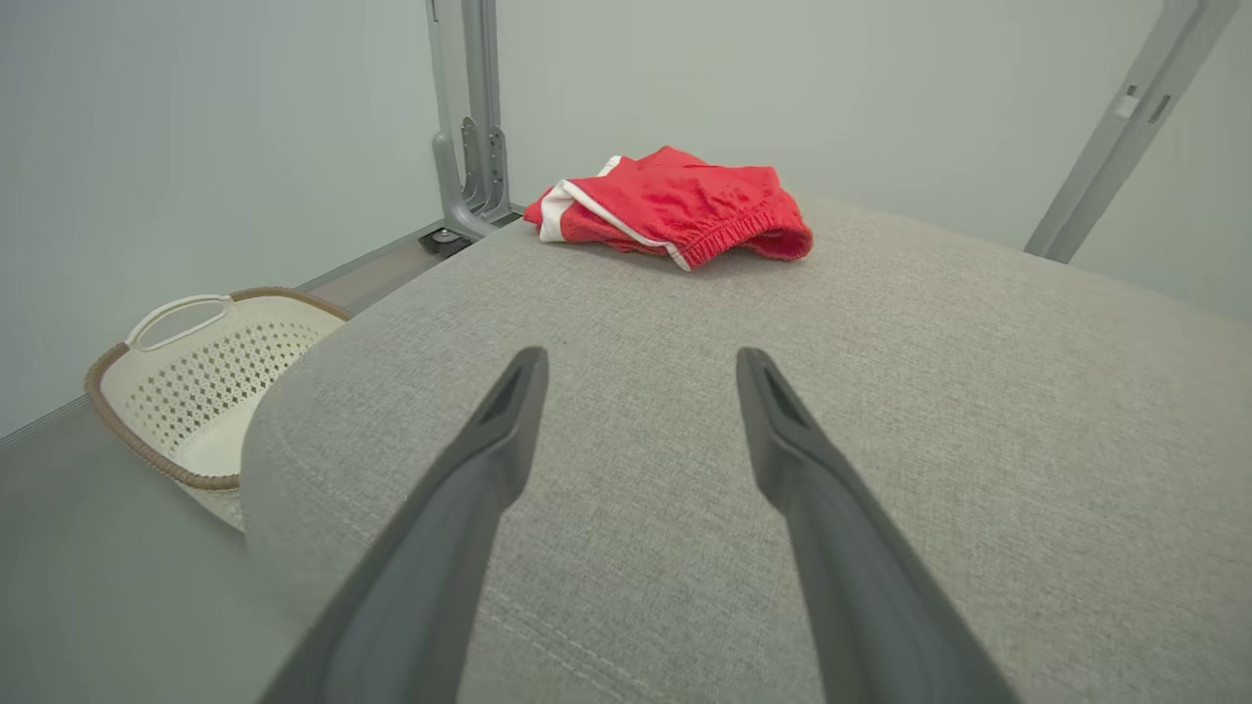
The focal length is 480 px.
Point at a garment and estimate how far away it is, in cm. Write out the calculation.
Location: (662, 203)
Endpoints: (556, 183), (812, 236)
Apparent size = sqrt((812 - 556)^2 + (236 - 183)^2) = 261 px
Actual size: about 18.6 cm
Depth = focal length * actual size / apparent size = 480 * 18.6 / 261 = 34.2 cm
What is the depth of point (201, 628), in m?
0.414
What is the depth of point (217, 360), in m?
0.587
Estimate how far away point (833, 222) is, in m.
0.421
